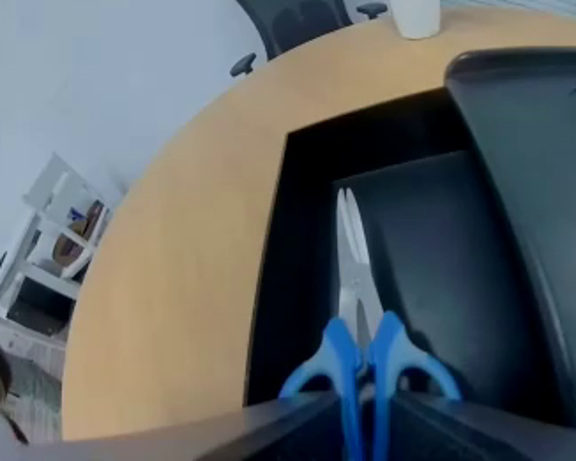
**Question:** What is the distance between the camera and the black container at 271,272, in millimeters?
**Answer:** roughly 138 mm

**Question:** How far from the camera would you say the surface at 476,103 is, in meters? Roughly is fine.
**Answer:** roughly 0.11 m

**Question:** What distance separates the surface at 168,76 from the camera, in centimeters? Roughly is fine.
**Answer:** roughly 151 cm

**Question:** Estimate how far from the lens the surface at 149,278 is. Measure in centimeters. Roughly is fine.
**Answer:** roughly 28 cm

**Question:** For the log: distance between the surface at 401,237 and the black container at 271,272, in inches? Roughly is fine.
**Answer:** roughly 3 in

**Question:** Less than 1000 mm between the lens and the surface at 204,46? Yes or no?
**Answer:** no

